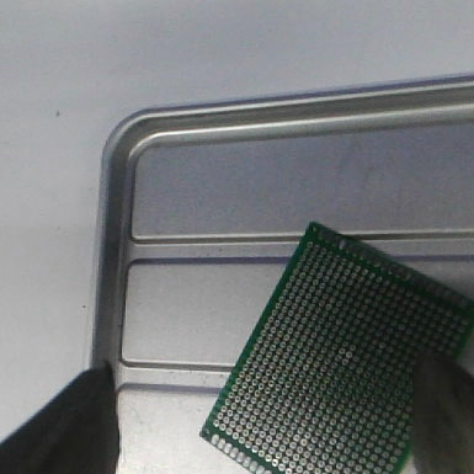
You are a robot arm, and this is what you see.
In the end effector's frame, what displacement reaches the green board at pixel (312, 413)?
(A) right by 1.6 cm, down by 4.8 cm, forward by 6.4 cm
(B) right by 1.6 cm, up by 4.8 cm, forward by 6.4 cm
A
